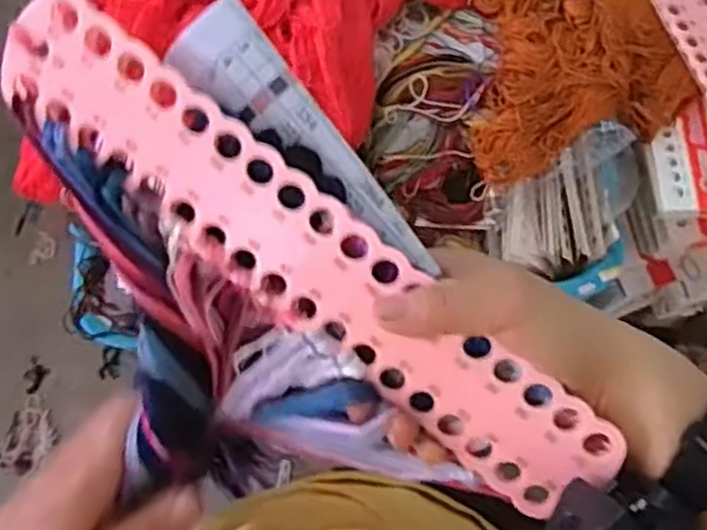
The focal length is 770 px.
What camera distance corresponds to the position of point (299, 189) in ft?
0.990

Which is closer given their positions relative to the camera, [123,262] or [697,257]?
[123,262]

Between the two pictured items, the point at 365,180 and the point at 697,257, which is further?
the point at 697,257

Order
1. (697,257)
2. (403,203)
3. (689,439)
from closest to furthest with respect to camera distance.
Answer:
(689,439), (403,203), (697,257)

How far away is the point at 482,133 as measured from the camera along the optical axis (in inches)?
23.95

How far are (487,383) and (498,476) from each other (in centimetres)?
4.5

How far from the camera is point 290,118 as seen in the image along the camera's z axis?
31.1cm

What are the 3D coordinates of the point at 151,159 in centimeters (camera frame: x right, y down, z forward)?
(-8.1, -4.3, 31.4)

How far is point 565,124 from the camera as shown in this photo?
0.596m

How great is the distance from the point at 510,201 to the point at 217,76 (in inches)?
13.97

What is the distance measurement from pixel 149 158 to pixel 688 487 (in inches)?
9.85

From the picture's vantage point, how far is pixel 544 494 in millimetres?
324

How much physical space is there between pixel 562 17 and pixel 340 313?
1.315 feet

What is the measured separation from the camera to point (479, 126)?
2.003 feet

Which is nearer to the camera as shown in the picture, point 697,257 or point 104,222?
point 104,222

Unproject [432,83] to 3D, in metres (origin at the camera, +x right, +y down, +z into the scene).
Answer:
(0.065, -0.150, 0.619)

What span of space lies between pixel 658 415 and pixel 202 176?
21.0 centimetres

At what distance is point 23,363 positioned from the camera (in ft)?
4.831

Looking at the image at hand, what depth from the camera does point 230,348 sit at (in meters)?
0.348

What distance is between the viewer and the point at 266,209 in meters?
0.310

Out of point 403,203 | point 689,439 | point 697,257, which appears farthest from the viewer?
point 697,257

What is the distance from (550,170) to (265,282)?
1.156ft

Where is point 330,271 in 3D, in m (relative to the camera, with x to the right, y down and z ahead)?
(-0.009, 0.002, 0.312)
